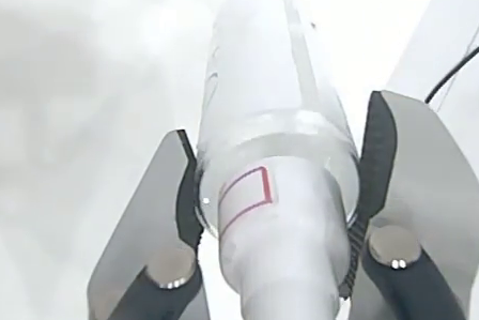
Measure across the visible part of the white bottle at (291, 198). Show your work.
Real size: about 3.3 cm
Edge pixels: (201, 204), (357, 194)
Apparent size = sqrt((357 - 201)^2 + (204 - 194)^2) = 156 px
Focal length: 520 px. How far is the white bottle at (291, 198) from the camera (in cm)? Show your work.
Distance = focal length * real size / apparent size = 520 * 3.3 / 156 = 11.0 cm
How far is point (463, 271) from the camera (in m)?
0.096
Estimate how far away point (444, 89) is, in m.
0.985
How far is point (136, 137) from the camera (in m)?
0.260
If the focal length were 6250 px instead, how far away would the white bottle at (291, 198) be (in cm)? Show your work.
Distance = focal length * real size / apparent size = 6250 * 3.3 / 156 = 132.2 cm
